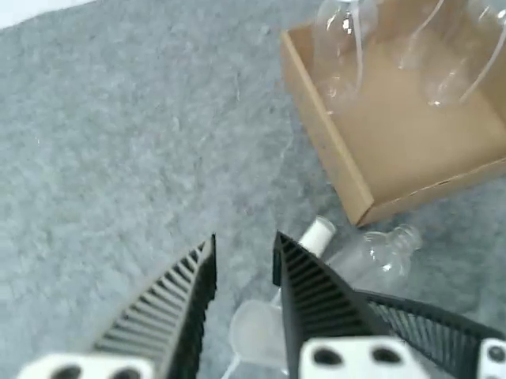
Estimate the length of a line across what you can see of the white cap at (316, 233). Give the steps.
Real size ~ 1.8 cm
Edges: (308, 228), (328, 242)
Size in pixels = sqrt((328 - 308)**2 + (242 - 228)**2) = 24 px
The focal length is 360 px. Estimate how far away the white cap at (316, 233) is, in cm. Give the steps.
Distance = focal length * real size / size in pixels = 360 * 1.8 / 24 = 27.0 cm
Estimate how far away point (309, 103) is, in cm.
27.7
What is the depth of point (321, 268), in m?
0.110
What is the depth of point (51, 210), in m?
0.304
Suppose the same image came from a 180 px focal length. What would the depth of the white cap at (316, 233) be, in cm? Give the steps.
Distance = focal length * real size / size in pixels = 180 * 1.8 / 24 = 13.5 cm
